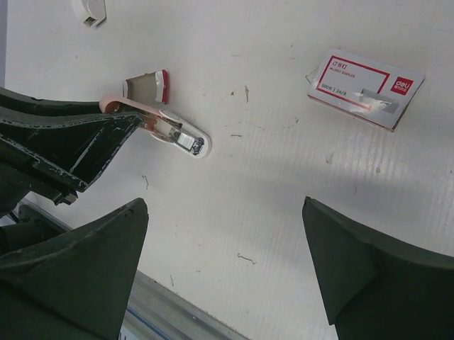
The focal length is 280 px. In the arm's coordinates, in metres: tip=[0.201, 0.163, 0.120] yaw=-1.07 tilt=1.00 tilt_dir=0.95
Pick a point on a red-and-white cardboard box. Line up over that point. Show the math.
Red-and-white cardboard box: pixel (372, 90)
Spot straight below the gripper: (295, 190)
Error right in the image ≈ 0.060 m
Error up in the image ≈ 0.074 m
Image right, in the arm's axes = (cos(yaw), sin(yaw)) = (cos(-1.07), sin(-1.07)) = (0.480, -0.877)
Image up, in the arm's axes = (-sin(yaw), cos(yaw)) = (0.877, 0.480)
Move = error right * image right + error up * image up = 0.060 * (0.480, -0.877) + 0.074 * (0.877, 0.480) = (0.094, -0.017) m
Goal = tip + move = (0.201, 0.163) + (0.094, -0.017) = (0.295, 0.146) m
Distance to move = sqrt(0.094^2 + (-0.017)^2) = 0.096 m
Already lined up (within 0.02 m)? 0.096 >= 0.02, so no
